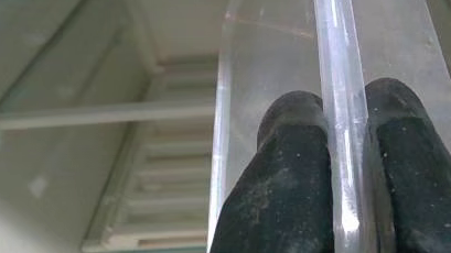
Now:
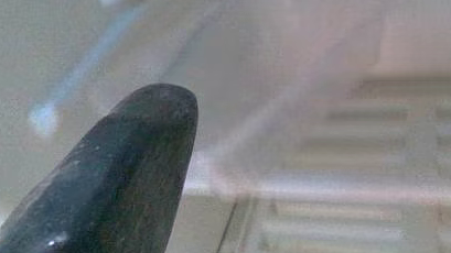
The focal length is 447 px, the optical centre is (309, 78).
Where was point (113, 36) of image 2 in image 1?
out of view
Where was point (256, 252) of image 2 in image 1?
[133, 195]
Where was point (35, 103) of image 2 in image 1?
out of view
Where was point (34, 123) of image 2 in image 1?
out of view
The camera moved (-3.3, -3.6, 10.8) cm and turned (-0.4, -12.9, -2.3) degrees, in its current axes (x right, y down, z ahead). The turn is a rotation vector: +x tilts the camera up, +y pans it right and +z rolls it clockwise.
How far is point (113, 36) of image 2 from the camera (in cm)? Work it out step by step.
In image 1: out of view, so can't triangulate
Estimated depth ~ 28.6 cm
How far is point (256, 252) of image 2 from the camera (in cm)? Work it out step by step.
In image 1: (133, 195)
Lens distortion: small
With the camera's turn undone = (133, 195) rotated by (0.4, 12.9, 2.3) degrees = (238, 180)
Shift in y = 180 - 252 = -72 px
Pixels from centre = 180 - 78 = 102 px
Depth = (focal length * move down - pixels from centre * move ahead) / shift = (447 * (-3.6) - 102 * 10.8) / (-72) = (-1609.2 - 1101.6) / (-72) = -2710.8 / (-72) = 37.7 cm
